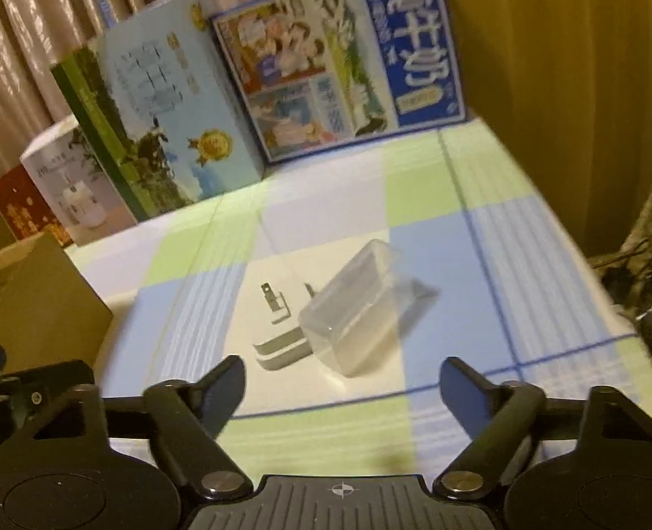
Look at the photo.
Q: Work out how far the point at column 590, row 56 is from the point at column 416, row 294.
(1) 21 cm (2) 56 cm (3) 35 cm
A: (2)
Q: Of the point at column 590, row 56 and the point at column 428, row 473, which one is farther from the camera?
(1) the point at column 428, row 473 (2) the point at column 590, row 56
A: (2)
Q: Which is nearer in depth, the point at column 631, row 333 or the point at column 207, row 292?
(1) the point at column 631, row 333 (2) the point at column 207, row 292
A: (1)
